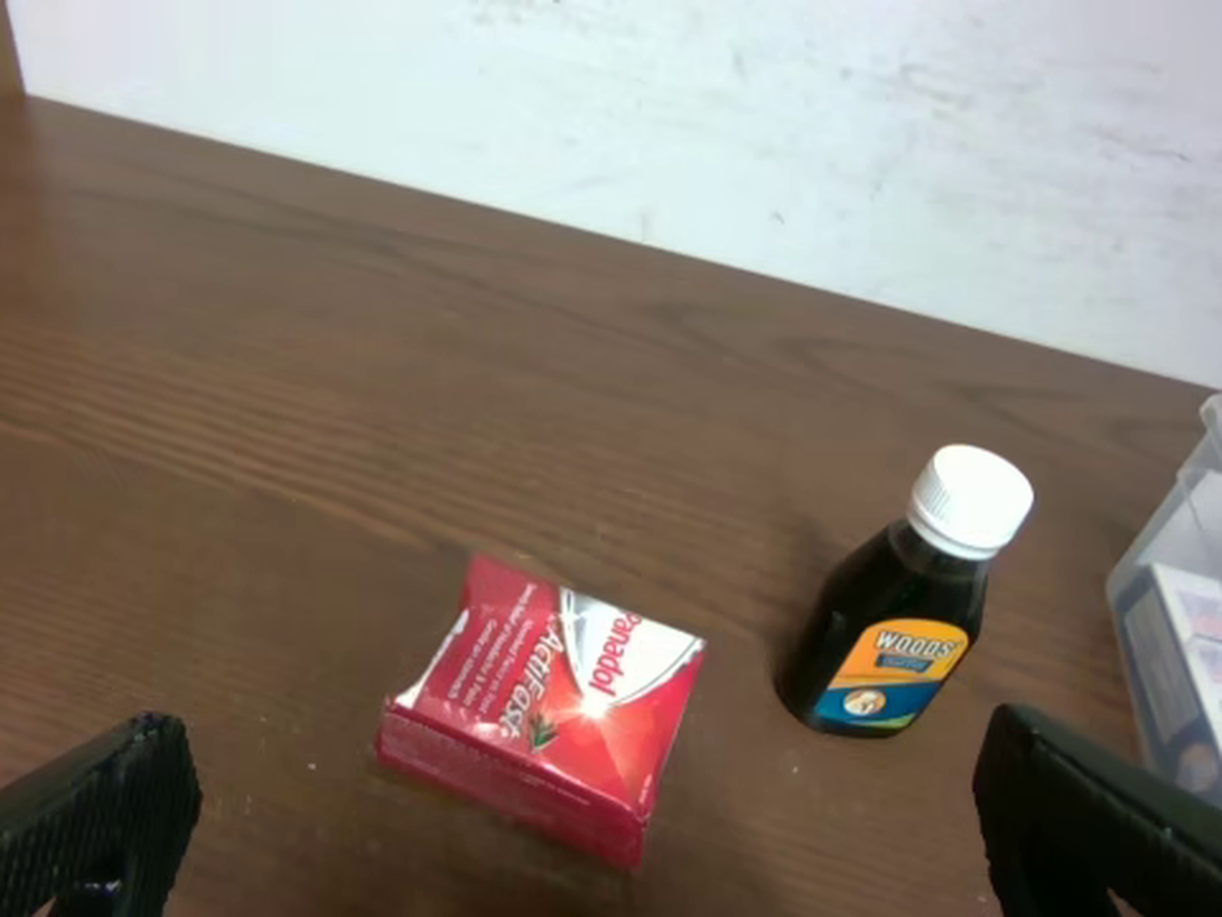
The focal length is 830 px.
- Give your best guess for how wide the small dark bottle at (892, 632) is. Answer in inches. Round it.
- Roughly 2 in.
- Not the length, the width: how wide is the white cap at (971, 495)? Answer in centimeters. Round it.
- Roughly 3 cm.
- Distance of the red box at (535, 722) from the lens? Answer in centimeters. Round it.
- Looks like 24 cm.
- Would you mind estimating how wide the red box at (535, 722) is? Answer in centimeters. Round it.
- Roughly 7 cm.
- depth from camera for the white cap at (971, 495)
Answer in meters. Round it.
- The camera is 0.23 m from the white cap at (971, 495).
